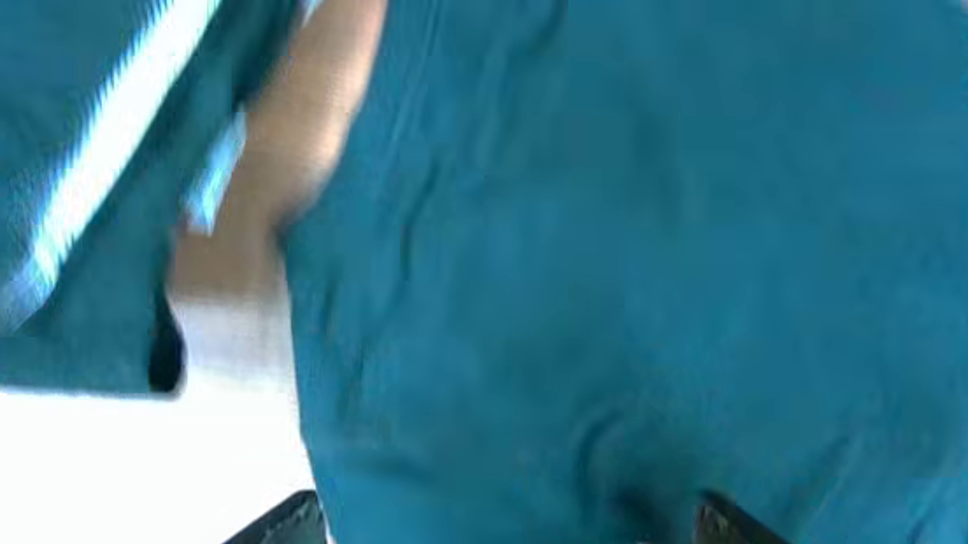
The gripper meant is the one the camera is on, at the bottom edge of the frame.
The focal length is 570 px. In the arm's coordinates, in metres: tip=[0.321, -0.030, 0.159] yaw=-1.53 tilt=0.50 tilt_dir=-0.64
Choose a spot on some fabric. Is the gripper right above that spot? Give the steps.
Fabric: pixel (97, 343)
Spot straight below the gripper: (387, 364)
Error right in the image: about -0.090 m
Error up in the image: about 0.020 m
Image right, in the arm's axes = (cos(yaw), sin(yaw)) = (cos(-1.53), sin(-1.53)) = (0.041, -0.999)
Image up, in the arm's axes = (-sin(yaw), cos(yaw)) = (0.999, 0.041)
Move = error right * image right + error up * image up = -0.090 * (0.041, -0.999) + 0.020 * (0.999, 0.041) = (0.016, 0.091) m
Target = tip + move = (0.321, -0.030) + (0.016, 0.091) = (0.337, 0.061) m
Distance to move = sqrt(0.016^2 + 0.091^2) = 0.092 m
Lined up (within 0.02 m)? 0.092 >= 0.02, so no
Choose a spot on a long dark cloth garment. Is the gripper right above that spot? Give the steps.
Long dark cloth garment: pixel (681, 253)
Spot straight below the gripper: (387, 364)
Error right in the image: about 0.153 m
Error up in the image: about 0.053 m
Image right, in the arm's axes = (cos(yaw), sin(yaw)) = (cos(-1.53), sin(-1.53)) = (0.041, -0.999)
Image up, in the arm's axes = (-sin(yaw), cos(yaw)) = (0.999, 0.041)
Move = error right * image right + error up * image up = 0.153 * (0.041, -0.999) + 0.053 * (0.999, 0.041) = (0.059, -0.151) m
Target = tip + move = (0.321, -0.030) + (0.059, -0.151) = (0.380, -0.181) m
Distance to move = sqrt(0.059^2 + (-0.151)^2) = 0.162 m
Lined up (within 0.02 m)? 0.162 >= 0.02, so no
